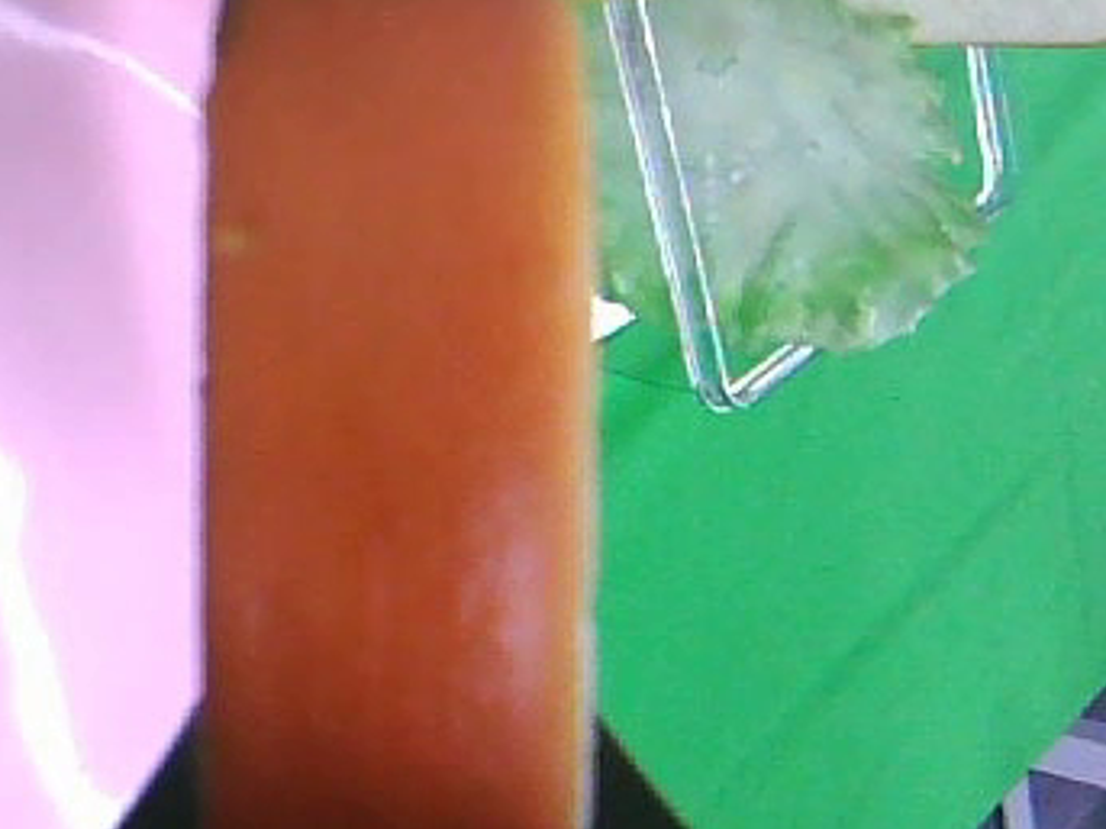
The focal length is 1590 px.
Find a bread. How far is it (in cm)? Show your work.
Pixel: (401, 440)
Opposite edges: (208, 537), (592, 540)
Span in pixels = √((592 - 208)² + (540 - 537)²) = 384 px
True span ≈ 1.8 cm
Depth = focal length × true span / span in pixels = 1590 × 1.8 / 384 = 7.5 cm
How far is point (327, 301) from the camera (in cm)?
6.9
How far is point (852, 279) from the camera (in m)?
0.349
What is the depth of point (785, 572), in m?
0.448
